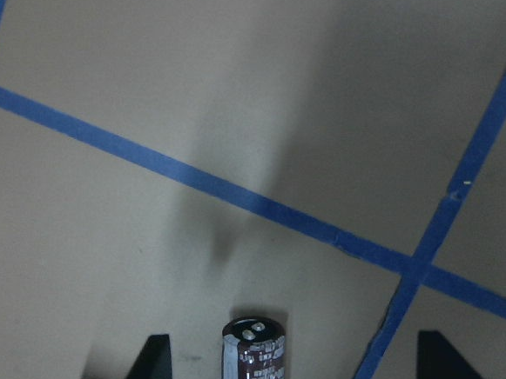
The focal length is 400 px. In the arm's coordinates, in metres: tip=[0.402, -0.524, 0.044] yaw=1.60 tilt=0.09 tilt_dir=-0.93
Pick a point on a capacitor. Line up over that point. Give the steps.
Capacitor: pixel (254, 362)
Spot straight below the gripper: (290, 297)
Gap right in the picture ≈ -0.017 m
Gap up in the picture ≈ -0.020 m
Picture right, in the arm's axes = (cos(yaw), sin(yaw)) = (cos(1.60), sin(1.60)) = (-0.029, 1.000)
Picture up, in the arm's axes = (-sin(yaw), cos(yaw)) = (-1.000, -0.029)
Move = gap right × picture right + gap up × picture up = -0.017 × (-0.029, 1.000) + (-0.020) × (-1.000, -0.029) = (0.020, -0.016) m
Goal = tip + move = (0.402, -0.524) + (0.020, -0.016) = (0.422, -0.540) m
Length of the move = √(0.020² + (-0.016)²) = 0.026 m
Lined up before moving (within 0.02 m)? 0.026 ≥ 0.02, so no
